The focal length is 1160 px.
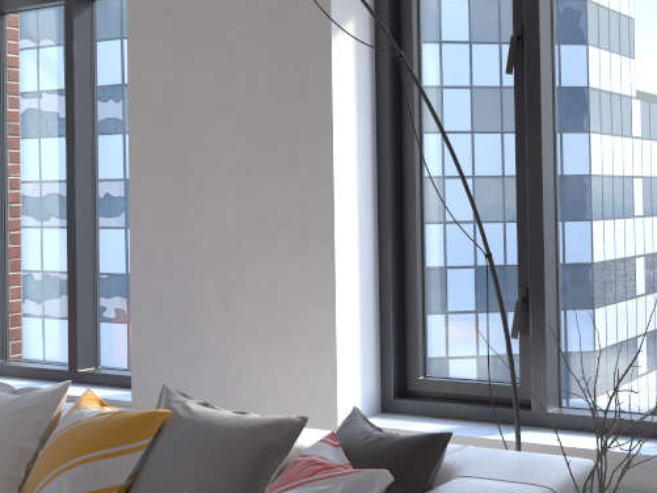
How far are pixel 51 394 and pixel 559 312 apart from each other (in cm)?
190

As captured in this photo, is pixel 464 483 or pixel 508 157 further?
pixel 508 157

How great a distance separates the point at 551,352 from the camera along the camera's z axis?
14.3ft

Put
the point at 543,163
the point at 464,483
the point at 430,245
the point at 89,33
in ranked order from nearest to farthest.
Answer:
the point at 464,483 → the point at 543,163 → the point at 430,245 → the point at 89,33

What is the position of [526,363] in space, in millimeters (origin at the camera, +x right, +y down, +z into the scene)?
(737, 437, 4445)

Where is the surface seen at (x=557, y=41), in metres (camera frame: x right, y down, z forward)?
(0.86, -0.77, 4.38)

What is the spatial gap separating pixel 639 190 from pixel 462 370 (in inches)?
38.6

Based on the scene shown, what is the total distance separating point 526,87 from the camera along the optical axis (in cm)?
432

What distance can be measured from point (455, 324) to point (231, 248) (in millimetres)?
931

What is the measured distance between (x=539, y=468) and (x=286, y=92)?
1.92 metres

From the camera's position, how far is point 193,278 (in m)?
4.70

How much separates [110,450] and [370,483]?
3.53ft

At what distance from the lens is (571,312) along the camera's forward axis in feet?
14.4

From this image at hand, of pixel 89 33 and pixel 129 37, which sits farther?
pixel 89 33

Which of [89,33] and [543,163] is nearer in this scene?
[543,163]

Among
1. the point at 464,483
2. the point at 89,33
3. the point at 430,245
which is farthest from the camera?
the point at 89,33

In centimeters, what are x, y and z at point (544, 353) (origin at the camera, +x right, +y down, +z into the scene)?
(78, 39, 432)

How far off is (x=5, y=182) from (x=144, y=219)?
1400 millimetres

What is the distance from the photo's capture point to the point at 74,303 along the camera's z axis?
18.0 ft

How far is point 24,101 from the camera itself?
228 inches

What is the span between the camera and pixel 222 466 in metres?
3.28

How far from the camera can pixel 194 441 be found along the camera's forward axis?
335 centimetres

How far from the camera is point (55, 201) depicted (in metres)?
5.71
